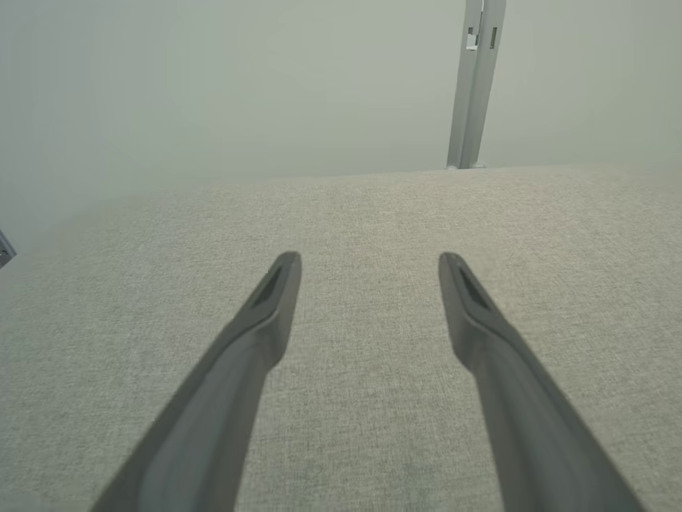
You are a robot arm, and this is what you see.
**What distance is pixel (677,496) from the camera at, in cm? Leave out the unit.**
13.9

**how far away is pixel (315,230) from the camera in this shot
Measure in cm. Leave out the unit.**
30.9

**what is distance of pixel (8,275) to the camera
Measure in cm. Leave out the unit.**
31.5

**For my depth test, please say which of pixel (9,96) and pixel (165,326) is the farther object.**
pixel (9,96)

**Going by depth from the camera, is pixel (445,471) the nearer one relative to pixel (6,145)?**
yes

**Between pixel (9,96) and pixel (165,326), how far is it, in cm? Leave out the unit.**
67.1

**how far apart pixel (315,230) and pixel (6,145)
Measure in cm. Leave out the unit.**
71.5

